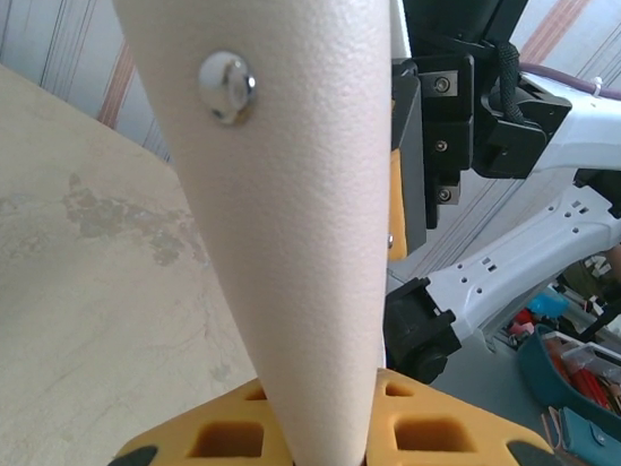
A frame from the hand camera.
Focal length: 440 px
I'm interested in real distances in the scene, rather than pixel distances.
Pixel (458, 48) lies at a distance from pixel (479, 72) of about 1.1 inches.
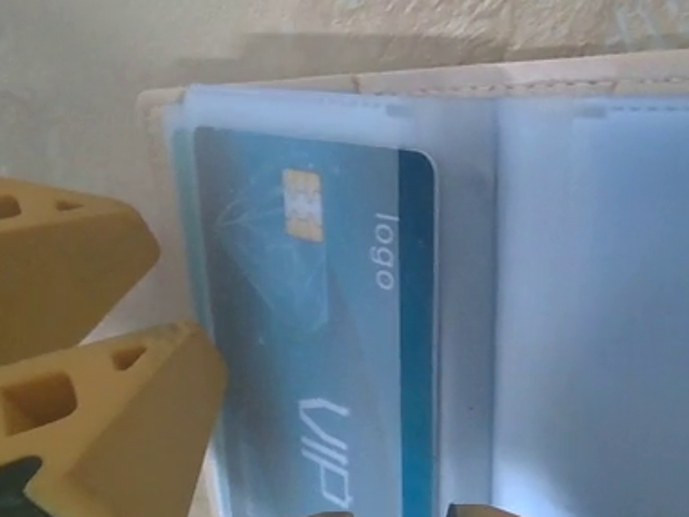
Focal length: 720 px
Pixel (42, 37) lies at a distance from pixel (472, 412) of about 6.4 inches.
